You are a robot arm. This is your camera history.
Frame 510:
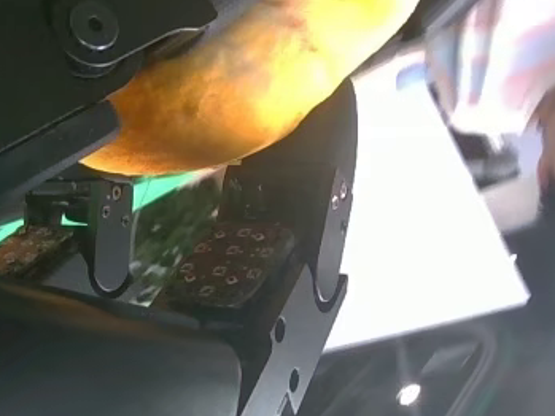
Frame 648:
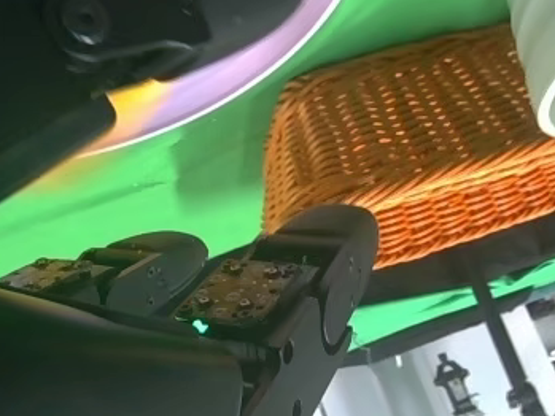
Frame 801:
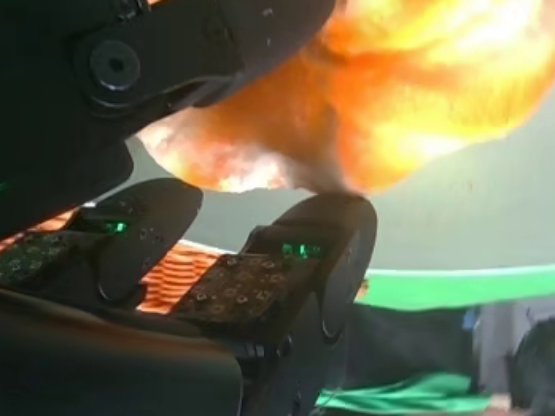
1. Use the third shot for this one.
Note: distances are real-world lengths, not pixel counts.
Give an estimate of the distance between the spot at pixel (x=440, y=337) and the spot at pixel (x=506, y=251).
1.0 m
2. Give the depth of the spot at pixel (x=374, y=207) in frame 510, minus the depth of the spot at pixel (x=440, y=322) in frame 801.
1.3 m
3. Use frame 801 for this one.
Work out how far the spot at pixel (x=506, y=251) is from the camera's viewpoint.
0.2 m
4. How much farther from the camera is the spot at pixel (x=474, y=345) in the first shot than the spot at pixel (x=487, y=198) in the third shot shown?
4.2 m
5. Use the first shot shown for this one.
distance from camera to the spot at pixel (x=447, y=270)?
2.4 m
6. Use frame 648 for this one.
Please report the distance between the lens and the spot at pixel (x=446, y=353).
1.6 m
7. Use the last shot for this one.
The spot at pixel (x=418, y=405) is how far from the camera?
1.1 m
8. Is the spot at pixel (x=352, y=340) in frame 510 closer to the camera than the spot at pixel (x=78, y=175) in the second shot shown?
No
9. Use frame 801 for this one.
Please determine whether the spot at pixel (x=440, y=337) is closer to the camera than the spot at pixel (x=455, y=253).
No
